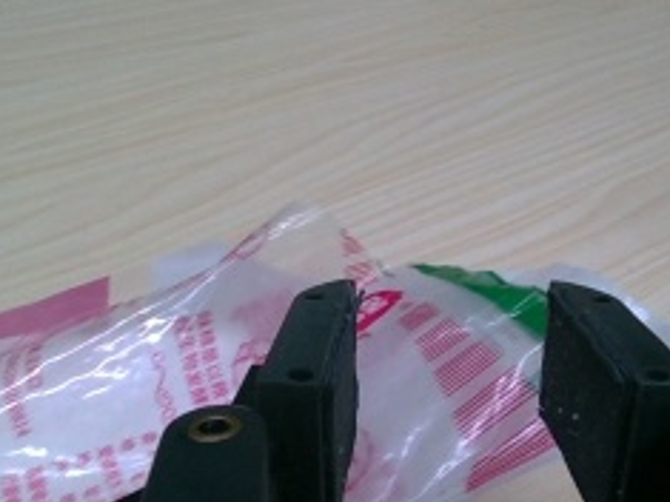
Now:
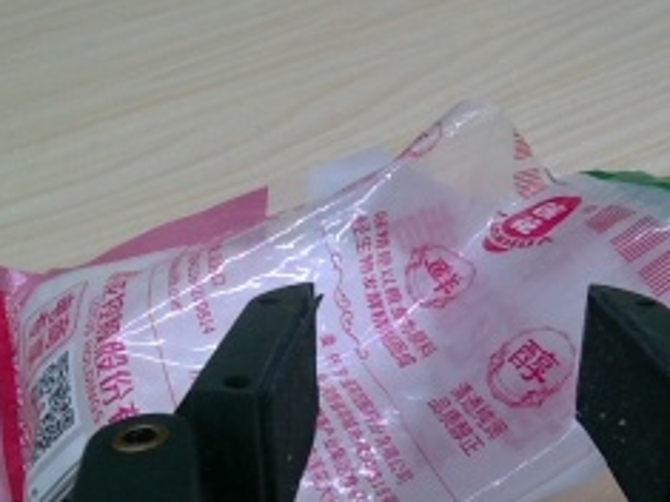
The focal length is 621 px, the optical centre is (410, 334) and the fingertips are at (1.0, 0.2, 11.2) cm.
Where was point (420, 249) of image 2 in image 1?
[249, 343]
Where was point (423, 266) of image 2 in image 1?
[251, 360]
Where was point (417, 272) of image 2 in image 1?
[245, 366]
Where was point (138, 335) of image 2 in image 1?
out of view
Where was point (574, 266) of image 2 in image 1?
[385, 363]
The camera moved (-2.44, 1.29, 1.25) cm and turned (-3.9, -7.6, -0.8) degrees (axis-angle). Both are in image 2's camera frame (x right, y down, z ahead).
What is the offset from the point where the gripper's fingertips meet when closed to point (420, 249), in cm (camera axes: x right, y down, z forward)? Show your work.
Match in image 1: (249, 343)
Lens distortion: small
With the camera's turn undone = (249, 343) rotated by (3.9, 7.6, 0.8) degrees = (335, 299)
Parallax in x = 335 − 420 = -85 px
Pixels from centre = 335 − 410 = -75 px
Depth = (focal length × move right − pixels from centre × move ahead) ÷ parallax = (621 × (-2.44) − (-75) × 1.25) ÷ (-85) = (-1515.24 − (-93.75)) ÷ (-85) = -1421.49 ÷ (-85) = 16.7 cm
Right of the camera = (x − centre x) × depth ÷ focal length = (420 − 410) × 16.7 ÷ 621 = 0.3 cm
Down from the camera = (y − centre y) × depth ÷ focal length = (249 − 334) × 16.7 ÷ 621 = -2.3 cm
Offset = (right, down, depth) − fingertips = (0.3, -2.3, 16.7) − (1.0, 0.2, 11.2) = (-0.7, -2.5, 5.5) cm
Between the fingers? no
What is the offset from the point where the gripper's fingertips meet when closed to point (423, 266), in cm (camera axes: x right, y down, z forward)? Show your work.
Match in image 1: (251, 360)
Lens distortion: small
With the camera's turn undone = (251, 360) rotated by (3.9, 7.6, 0.8) degrees = (336, 316)
Parallax in x = 336 − 423 = -87 px
Pixels from centre = 336 − 410 = -74 px
Depth = (focal length × move right − pixels from centre × move ahead) ÷ parallax = (621 × (-2.44) − (-74) × 1.25) ÷ (-87) = (-1515.24 − (-92.5)) ÷ (-87) = -1422.74 ÷ (-87) = 16.4 cm
Right of the camera = (x − centre x) × depth ÷ focal length = (423 − 410) × 16.4 ÷ 621 = 0.3 cm
Down from the camera = (y − centre y) × depth ÷ focal length = (266 − 334) × 16.4 ÷ 621 = -1.8 cm
Offset = (right, down, depth) − fingertips = (0.3, -1.8, 16.4) − (1.0, 0.2, 11.2) = (-0.7, -2.0, 5.2) cm
Between the fingers? no
